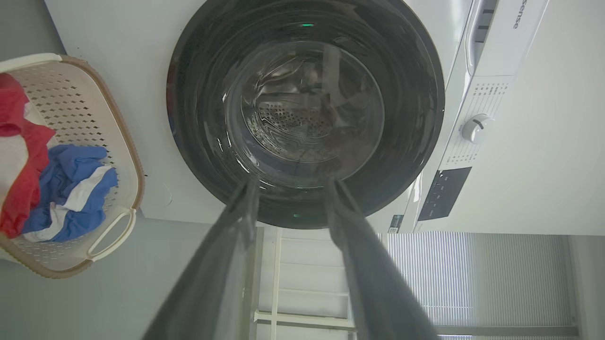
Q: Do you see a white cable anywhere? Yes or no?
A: No
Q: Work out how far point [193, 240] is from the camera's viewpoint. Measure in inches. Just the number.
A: 38.8
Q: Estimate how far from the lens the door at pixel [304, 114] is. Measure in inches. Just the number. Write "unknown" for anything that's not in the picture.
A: 19.7
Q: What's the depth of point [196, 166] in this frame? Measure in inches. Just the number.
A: 19.3
